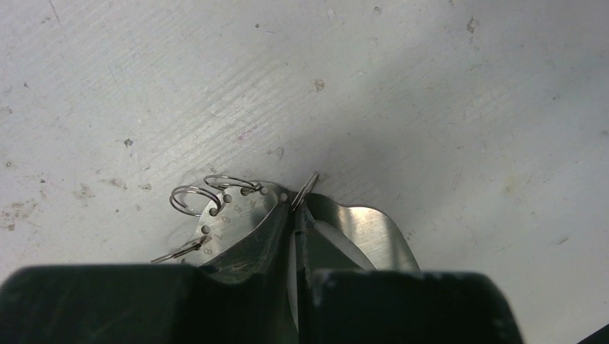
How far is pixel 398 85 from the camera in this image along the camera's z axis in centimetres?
15.0

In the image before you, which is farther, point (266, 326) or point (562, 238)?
point (562, 238)

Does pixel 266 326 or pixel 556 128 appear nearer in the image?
pixel 266 326

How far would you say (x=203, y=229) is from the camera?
153 mm

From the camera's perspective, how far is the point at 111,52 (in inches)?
5.63

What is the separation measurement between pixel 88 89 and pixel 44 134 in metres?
0.030

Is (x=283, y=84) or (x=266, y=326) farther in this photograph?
(x=283, y=84)

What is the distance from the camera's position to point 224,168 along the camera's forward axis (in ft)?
0.495

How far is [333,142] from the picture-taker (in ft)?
0.498

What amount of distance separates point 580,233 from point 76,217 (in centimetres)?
25.5

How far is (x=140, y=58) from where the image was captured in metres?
0.144

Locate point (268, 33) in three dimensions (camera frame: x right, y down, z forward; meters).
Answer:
(-0.017, -0.064, 0.145)

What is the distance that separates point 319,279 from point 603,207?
0.200 metres

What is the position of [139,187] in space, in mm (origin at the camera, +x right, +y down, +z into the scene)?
(-79, 7, 150)

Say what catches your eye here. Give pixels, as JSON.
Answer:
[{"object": "keyring", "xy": [371, 228]}]

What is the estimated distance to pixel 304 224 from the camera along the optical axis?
114mm

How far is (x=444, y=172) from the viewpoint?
0.156 metres

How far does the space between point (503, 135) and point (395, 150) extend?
5.5cm
